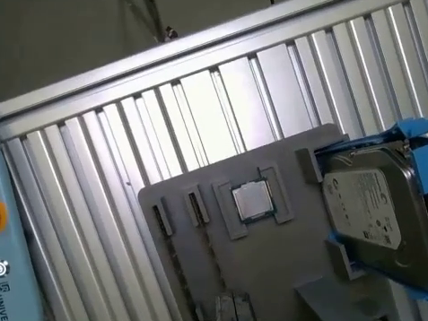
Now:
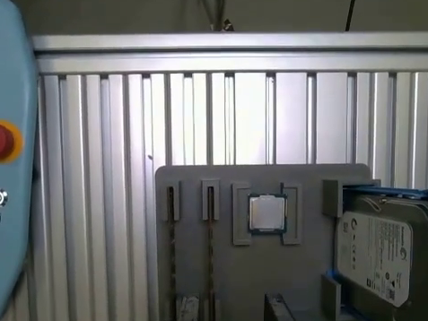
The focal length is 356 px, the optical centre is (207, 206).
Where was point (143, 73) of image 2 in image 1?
[95, 108]
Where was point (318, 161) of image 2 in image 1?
[285, 135]
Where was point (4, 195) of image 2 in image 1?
[5, 264]
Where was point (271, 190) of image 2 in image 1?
[250, 177]
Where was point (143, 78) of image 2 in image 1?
[97, 113]
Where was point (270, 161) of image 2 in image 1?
[241, 150]
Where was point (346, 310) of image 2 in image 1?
[357, 266]
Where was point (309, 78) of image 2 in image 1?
[251, 60]
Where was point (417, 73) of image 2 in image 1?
[352, 21]
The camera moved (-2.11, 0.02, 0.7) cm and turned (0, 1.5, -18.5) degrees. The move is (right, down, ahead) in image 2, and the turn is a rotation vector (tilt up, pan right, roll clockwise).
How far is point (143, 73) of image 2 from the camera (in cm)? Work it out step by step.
Same point in image 1: (95, 108)
Lens distortion: small
Without the rotation = (95, 108) rotated by (0, -1.5, 18.5) degrees = (122, 75)
Parallax in x = 122 - 143 = -21 px
Pixels from centre = 122 - 207 = -85 px
Depth = (focal length * move right - pixels from centre * move ahead) / parallax = (356 * (-2.11) - (-85) * 0.7) / (-21) = (-751.16 - (-59.5)) / (-21) = -691.66 / (-21) = 32.9 cm
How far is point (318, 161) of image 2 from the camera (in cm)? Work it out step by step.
Same point in image 1: (285, 135)
Lens distortion: small
Without the rotation = (285, 135) rotated by (0, -1.5, 18.5) degrees = (294, 162)
Parallax in x = 294 - 318 = -24 px
Pixels from centre = 294 - 207 = 87 px
Depth = (focal length * move right - pixels from centre * move ahead) / parallax = (356 * (-2.11) - 87 * 0.7) / (-24) = (-751.16 - 60.9) / (-24) = -812.06 / (-24) = 33.8 cm
